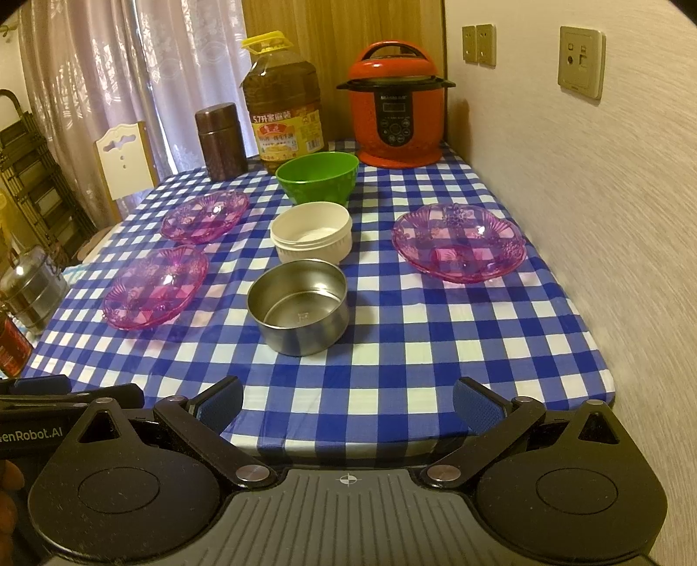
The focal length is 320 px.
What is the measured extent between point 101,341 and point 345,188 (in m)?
0.468

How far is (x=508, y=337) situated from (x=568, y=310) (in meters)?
0.105

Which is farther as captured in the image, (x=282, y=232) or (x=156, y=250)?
(x=156, y=250)

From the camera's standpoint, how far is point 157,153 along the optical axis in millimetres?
1523

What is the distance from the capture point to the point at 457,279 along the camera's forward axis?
0.370m

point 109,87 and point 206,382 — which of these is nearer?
point 206,382

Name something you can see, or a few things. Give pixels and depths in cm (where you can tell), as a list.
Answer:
- white bowl (312,232)
- steel container (29,290)
- brown canister (219,141): 70.1 cm
- red rice cooker (397,117): 58.3 cm
- wall (588,217): 30.0 cm
- large oil bottle (283,112): 60.8 cm

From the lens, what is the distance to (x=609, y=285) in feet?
0.908

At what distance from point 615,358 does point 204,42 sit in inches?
77.82

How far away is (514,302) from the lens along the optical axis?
36.5 centimetres

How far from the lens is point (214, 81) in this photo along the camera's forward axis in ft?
4.407

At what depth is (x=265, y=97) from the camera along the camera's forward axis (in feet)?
1.933

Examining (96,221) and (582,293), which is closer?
(582,293)

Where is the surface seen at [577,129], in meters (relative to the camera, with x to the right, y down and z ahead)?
(0.279, -0.207, 0.280)

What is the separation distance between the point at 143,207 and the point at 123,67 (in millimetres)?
1350

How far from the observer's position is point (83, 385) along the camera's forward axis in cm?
32.6

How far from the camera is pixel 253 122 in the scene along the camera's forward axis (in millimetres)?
643

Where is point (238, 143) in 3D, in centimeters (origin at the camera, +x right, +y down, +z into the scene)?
(-28.0, -40.6, 73.7)
